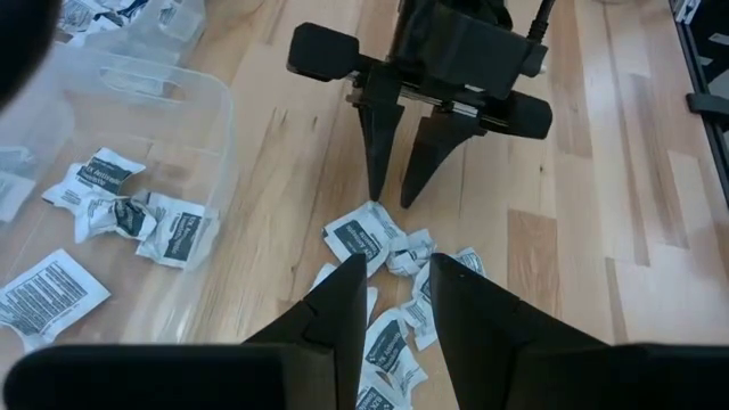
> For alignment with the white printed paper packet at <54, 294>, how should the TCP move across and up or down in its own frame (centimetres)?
The gripper should go 20.9 centimetres left and 7.5 centimetres down.
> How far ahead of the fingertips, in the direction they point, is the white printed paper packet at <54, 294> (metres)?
Still 0.102 metres.
